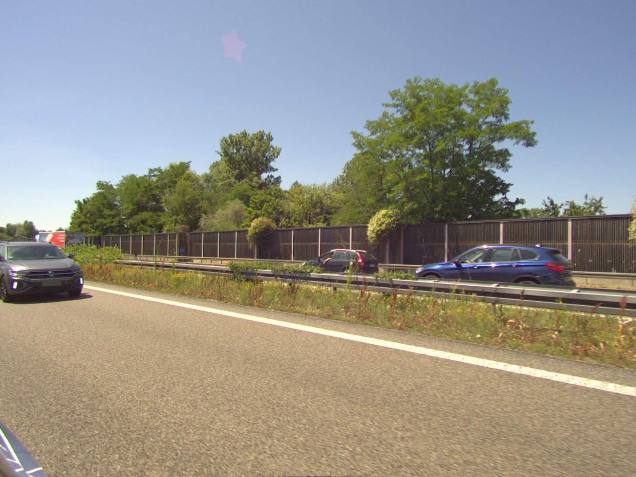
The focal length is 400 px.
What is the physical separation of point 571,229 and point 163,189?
6432 centimetres

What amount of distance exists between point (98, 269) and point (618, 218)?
2621 cm

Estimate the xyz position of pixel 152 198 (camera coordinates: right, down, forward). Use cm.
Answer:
(-2815, -660, 6732)

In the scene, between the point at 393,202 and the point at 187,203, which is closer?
the point at 393,202

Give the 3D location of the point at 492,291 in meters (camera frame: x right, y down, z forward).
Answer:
(3.22, 0.96, 7.31)

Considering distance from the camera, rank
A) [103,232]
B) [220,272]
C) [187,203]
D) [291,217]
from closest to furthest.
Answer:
1. [220,272]
2. [291,217]
3. [187,203]
4. [103,232]

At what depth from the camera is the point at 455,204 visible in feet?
103

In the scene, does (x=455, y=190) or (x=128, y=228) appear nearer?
(x=455, y=190)

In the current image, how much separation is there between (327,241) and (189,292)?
81.0 ft

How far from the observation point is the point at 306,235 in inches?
1516

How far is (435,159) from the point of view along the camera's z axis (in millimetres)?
31005

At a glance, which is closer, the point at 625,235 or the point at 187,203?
the point at 625,235

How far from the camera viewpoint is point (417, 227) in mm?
31241

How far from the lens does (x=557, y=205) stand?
32586 millimetres

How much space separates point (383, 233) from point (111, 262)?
19.4 meters

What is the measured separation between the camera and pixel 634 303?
5.92 meters

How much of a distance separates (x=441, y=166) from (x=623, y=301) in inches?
982

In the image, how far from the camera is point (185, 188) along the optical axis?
62.4 m

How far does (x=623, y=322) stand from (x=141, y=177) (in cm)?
7036

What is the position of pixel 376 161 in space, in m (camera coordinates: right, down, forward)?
(5.62, -7.12, 37.94)

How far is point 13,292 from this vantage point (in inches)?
490

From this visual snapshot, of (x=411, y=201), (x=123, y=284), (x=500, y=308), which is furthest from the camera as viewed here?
(x=411, y=201)

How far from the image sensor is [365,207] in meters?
41.4
